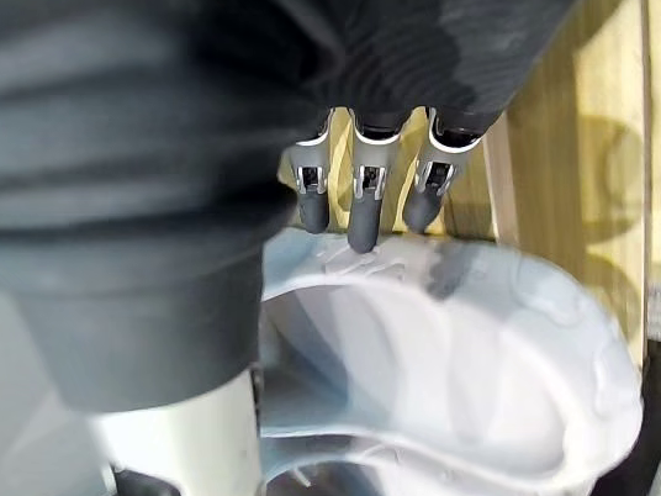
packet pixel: not in frame
